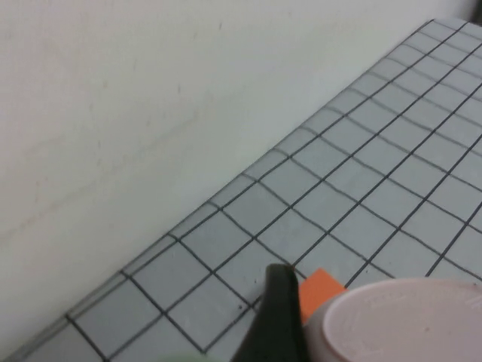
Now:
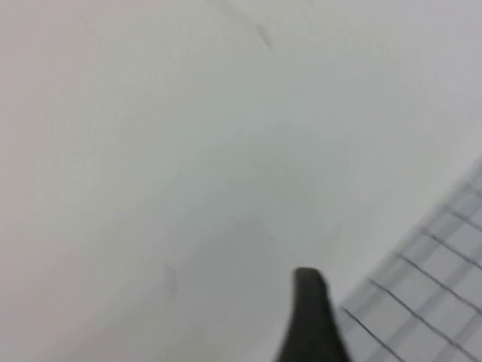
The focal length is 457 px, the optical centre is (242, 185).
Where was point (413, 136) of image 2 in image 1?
[309, 19]
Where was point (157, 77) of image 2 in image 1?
out of view
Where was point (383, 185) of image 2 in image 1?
[274, 75]
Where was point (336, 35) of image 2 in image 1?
out of view
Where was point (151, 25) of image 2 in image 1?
out of view
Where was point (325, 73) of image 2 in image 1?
out of view
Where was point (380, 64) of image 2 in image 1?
out of view
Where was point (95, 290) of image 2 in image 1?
out of view
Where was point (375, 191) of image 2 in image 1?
[264, 80]
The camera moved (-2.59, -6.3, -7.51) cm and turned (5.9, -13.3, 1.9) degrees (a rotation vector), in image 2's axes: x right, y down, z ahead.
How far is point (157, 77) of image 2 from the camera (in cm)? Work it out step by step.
In image 1: out of view, so can't triangulate
Depth ≈ 25.4 cm
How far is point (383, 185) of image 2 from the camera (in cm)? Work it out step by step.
In image 1: (274, 75)
Lens distortion: small
With the camera's turn undone = (274, 75) rotated by (-5.9, 13.3, -1.9) degrees = (380, 117)
Shift in y = 117 - 185 = -68 px
Pixels from centre = 117 - 185 = -68 px
Depth = (focal length · move down - pixels from centre · move ahead) / shift = (457 · (-6.3) - (-68) · (-7.51)) / (-68) = (-2879.1 - 510.68) / (-68) = -3389.78 / (-68) = 49.8 cm
